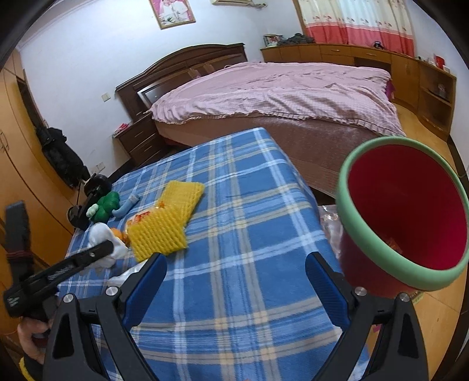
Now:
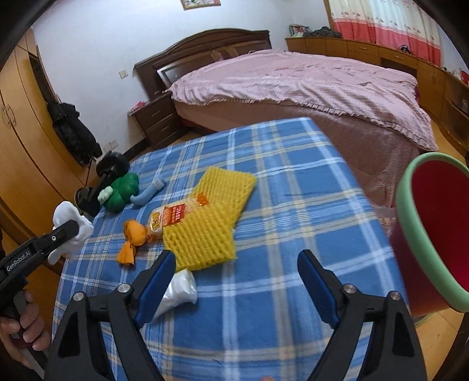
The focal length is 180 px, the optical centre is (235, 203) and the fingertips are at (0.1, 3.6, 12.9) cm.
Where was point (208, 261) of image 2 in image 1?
[163, 251]
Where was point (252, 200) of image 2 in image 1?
[201, 204]
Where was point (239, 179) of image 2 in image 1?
[190, 188]
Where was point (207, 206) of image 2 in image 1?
[163, 208]
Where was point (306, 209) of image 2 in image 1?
[242, 206]
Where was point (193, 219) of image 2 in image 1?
[152, 219]
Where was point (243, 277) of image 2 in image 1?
[190, 263]
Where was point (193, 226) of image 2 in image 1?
[152, 224]
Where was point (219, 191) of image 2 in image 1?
[175, 199]
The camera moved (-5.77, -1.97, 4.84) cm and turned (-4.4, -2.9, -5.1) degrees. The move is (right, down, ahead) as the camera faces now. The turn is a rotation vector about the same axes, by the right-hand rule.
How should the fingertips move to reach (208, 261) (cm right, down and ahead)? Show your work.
In image 1: (163, 251)
Lens distortion: too large to triangulate
Depth: about 16.4 cm
Right of the camera: about -2.6 cm
Down from the camera: about 5.5 cm
Offset = (right, down, depth) - fingertips = (-2.6, 5.5, 16.4) - (0.1, 3.6, 12.9) = (-2.7, 1.9, 3.5) cm
Would closing now pinch that exact spot? no
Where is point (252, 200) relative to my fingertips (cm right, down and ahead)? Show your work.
In image 1: (201, 204)
Lens distortion: small
With the camera's turn undone = (201, 204) rotated by (4.4, 2.9, 5.1) degrees = (211, 188)
Parallax in x = 211 - 252 = -41 px
Pixels from centre = 211 - 235 = -24 px
Depth = (focal length * move right - pixels from centre * move ahead) / parallax = (180 * (-5.77) - (-24) * 4.84) / (-41) = (-1038.6 - (-116.16)) / (-41) = -922.44 / (-41) = 22.5 cm
Right of the camera = (x - centre x) * depth / focal length = (252 - 235) * 22.5 / 180 = 2.1 cm
Down from the camera = (y - centre y) * depth / focal length = (200 - 203) * 22.5 / 180 = -0.4 cm
Offset = (right, down, depth) - fingertips = (2.1, -0.4, 22.5) - (0.1, 3.6, 12.9) = (2.0, -4.0, 9.6) cm
Would closing now pinch that exact spot? no
